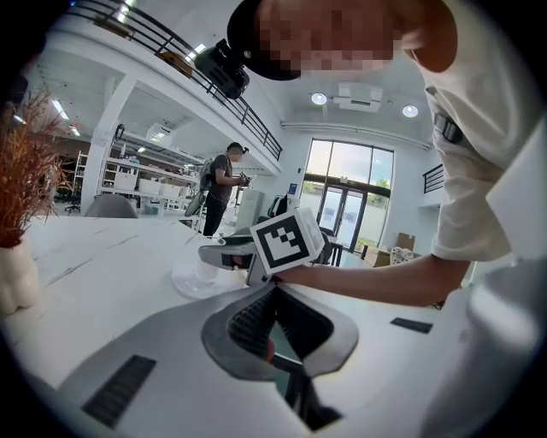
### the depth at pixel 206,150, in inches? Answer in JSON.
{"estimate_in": 165.5}

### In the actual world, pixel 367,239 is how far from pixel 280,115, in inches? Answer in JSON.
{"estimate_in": 233.4}

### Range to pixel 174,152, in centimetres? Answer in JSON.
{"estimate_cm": 186.8}

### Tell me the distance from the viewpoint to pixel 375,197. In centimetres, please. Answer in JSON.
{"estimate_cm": 402.9}

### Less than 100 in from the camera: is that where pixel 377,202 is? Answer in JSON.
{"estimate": false}

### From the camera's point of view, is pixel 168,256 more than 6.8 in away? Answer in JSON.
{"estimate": true}

